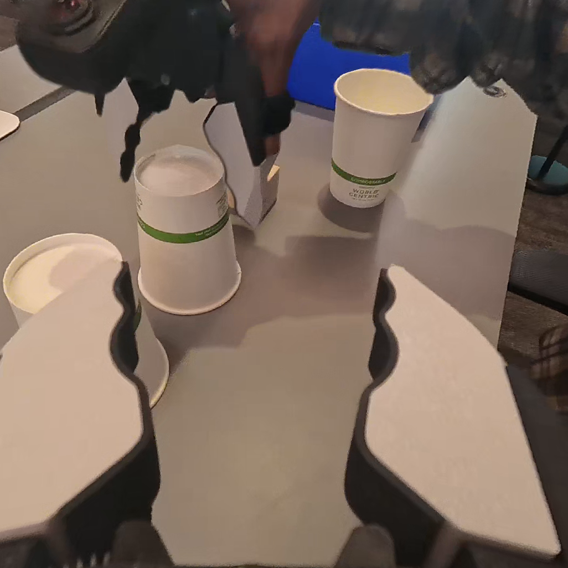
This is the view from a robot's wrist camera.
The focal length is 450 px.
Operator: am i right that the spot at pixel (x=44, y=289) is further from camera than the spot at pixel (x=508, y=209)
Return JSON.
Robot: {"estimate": false}
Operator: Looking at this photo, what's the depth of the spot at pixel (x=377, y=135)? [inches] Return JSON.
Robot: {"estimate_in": 16.0}
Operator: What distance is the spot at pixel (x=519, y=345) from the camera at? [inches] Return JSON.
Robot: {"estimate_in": 52.2}
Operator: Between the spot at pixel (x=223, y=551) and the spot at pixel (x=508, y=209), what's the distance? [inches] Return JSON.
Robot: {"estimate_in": 17.2}
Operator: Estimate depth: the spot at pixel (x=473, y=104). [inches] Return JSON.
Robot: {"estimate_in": 26.0}
